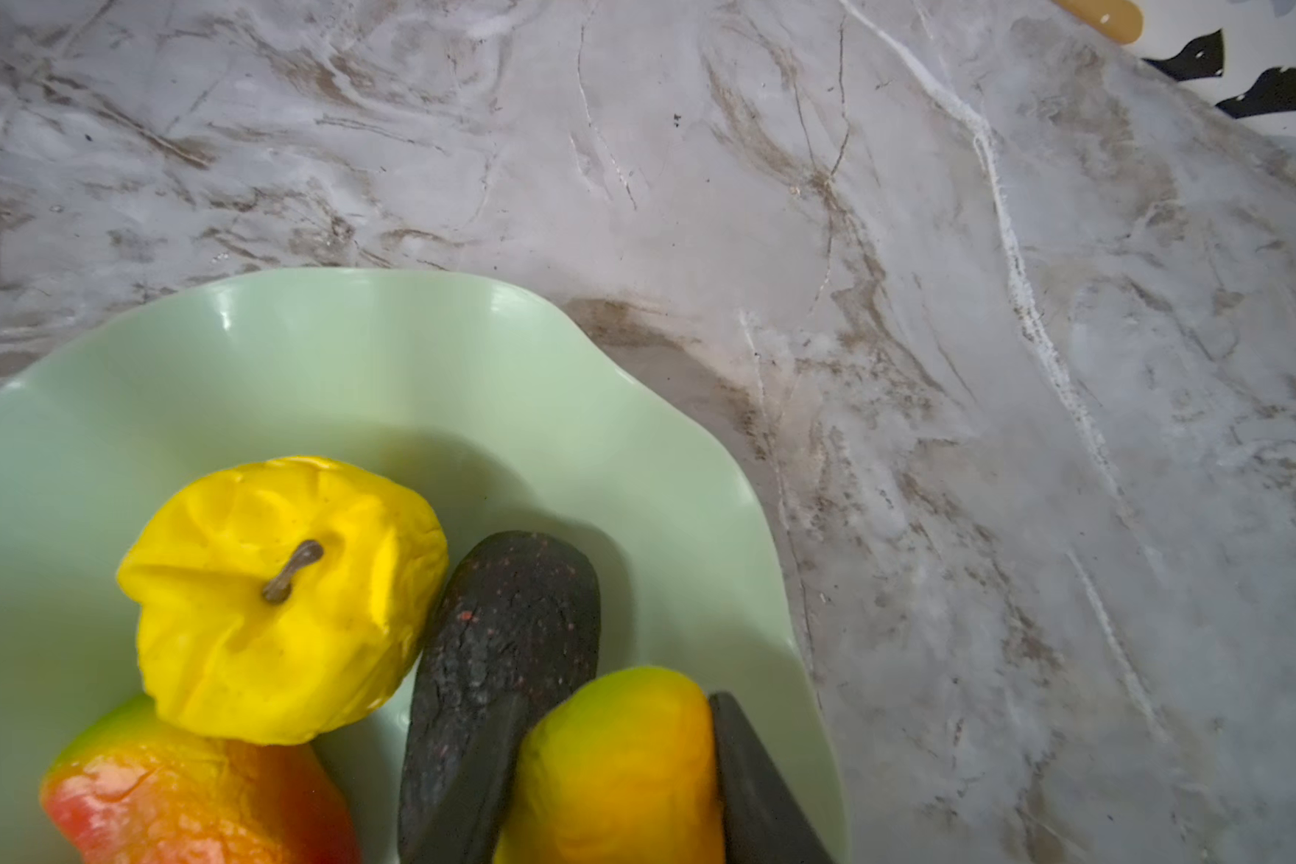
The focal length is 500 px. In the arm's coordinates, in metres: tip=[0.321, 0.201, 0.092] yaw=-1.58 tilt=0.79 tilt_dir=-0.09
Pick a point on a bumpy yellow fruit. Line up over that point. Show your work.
Bumpy yellow fruit: pixel (285, 569)
Where the gripper would land: (609, 716)
Error right in the image ≈ -0.067 m
Error up in the image ≈ 0.026 m
Image right, in the arm's axes = (cos(yaw), sin(yaw)) = (cos(-1.58), sin(-1.58)) = (-0.009, -1.000)
Image up, in the arm's axes = (-sin(yaw), cos(yaw)) = (1.000, -0.009)
Move = error right × image right + error up × image up = -0.067 × (-0.009, -1.000) + 0.026 × (1.000, -0.009) = (0.027, 0.067) m
New position = tip + move = (0.321, 0.201) + (0.027, 0.067) = (0.348, 0.268) m
Length of the move = √(0.027² + 0.067²) = 0.072 m
Lined up before the move (within 0.02 m)? 0.072 ≥ 0.02, so no
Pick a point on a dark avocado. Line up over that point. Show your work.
Dark avocado: pixel (516, 618)
Where the gripper would land: (609, 716)
Error right in the image ≈ -0.020 m
Error up in the image ≈ 0.017 m
Image right, in the arm's axes = (cos(yaw), sin(yaw)) = (cos(-1.58), sin(-1.58)) = (-0.009, -1.000)
Image up, in the arm's axes = (-sin(yaw), cos(yaw)) = (1.000, -0.009)
Move = error right × image right + error up × image up = -0.020 × (-0.009, -1.000) + 0.017 × (1.000, -0.009) = (0.017, 0.020) m
New position = tip + move = (0.321, 0.201) + (0.017, 0.020) = (0.338, 0.221) m
Length of the move = √(0.017² + 0.020²) = 0.026 m
Lined up before the move (within 0.02 m)? 0.026 ≥ 0.02, so no
